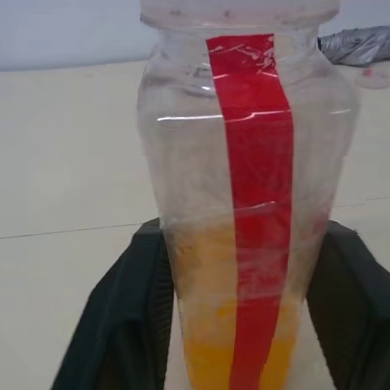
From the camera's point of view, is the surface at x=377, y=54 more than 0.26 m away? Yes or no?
Yes.
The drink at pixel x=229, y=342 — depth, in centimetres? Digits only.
7.7
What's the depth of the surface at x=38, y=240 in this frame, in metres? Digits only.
0.226
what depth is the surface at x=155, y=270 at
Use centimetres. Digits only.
6.4
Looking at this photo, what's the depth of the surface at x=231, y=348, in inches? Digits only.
3.1
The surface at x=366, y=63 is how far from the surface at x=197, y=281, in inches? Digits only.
18.5
